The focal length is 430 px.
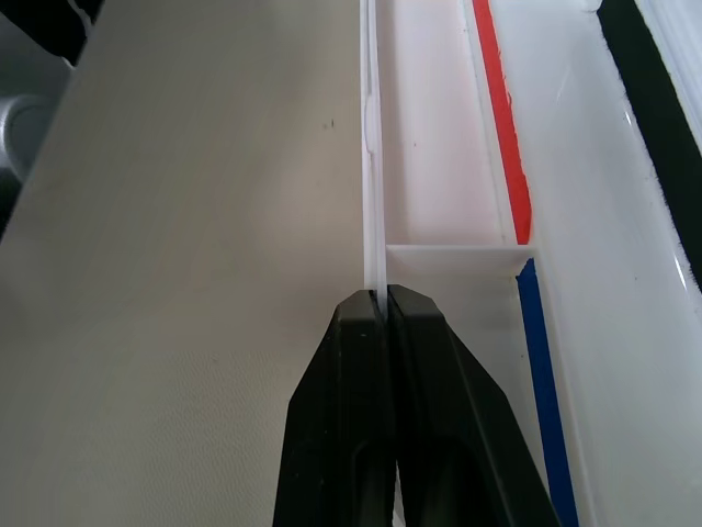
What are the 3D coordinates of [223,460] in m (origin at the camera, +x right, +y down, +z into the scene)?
(-0.030, 0.049, 0.105)

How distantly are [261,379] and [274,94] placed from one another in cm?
9.4

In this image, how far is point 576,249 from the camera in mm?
107

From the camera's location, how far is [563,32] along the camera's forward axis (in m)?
0.14

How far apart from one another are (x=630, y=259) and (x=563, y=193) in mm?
23

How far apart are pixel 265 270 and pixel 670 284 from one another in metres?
0.10

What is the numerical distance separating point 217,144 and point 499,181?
88 millimetres

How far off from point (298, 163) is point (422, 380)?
91mm

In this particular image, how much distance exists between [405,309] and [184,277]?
72 millimetres

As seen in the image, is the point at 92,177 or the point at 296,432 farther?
the point at 92,177

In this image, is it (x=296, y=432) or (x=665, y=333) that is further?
(x=665, y=333)

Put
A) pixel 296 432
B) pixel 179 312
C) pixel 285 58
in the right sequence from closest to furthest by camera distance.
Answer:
pixel 296 432, pixel 179 312, pixel 285 58

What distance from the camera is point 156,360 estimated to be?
114 mm

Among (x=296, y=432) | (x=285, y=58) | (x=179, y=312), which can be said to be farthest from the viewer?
(x=285, y=58)

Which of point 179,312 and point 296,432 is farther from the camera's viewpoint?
point 179,312

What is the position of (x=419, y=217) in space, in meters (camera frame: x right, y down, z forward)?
(0.021, -0.013, 0.123)

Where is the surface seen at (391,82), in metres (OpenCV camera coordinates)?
(0.015, -0.061, 0.145)

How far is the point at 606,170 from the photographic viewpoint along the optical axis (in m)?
0.12

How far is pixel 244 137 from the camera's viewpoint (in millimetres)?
140

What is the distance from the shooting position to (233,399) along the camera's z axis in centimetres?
11.0

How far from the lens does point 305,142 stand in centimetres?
13.8

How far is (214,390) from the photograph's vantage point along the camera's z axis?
4.38 inches

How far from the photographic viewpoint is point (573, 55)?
13.2cm
